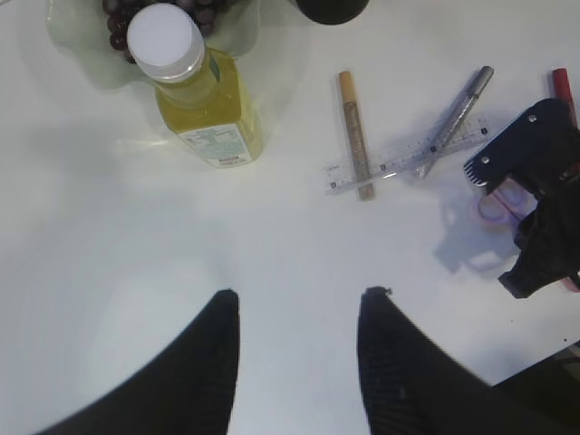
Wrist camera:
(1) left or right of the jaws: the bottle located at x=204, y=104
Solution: left
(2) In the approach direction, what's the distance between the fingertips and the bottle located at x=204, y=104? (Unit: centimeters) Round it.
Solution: 20 cm
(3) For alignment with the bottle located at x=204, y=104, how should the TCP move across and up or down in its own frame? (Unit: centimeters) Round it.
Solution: left: 6 cm, up: 3 cm
